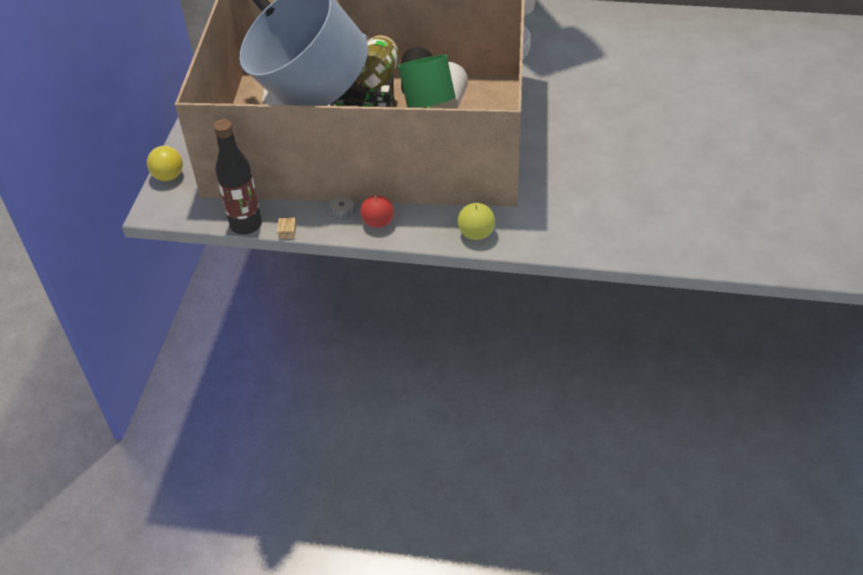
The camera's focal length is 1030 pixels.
[request] From the camera, how far is the surface at <497, 4>, in m? Reply in plain English.
[reply] The depth at the surface at <497, 4> is 2.04 metres.
[request] i need the depth for the mug seen at <427, 82>
(in m) Reply in plain English.
[reply] The camera sees the mug seen at <427, 82> at a depth of 1.81 metres.
[request] Is it the surface at <327, 264> or the ball seen at <164, 163> that's closer to the camera? Reply in plain English.
[reply] Out of the surface at <327, 264> and the ball seen at <164, 163>, closest to the camera is the ball seen at <164, 163>.
[request] Give me the depth of the jar seen at <378, 62>. (in m) Reply in plain English.
[reply] The photo places the jar seen at <378, 62> at a depth of 1.87 metres.
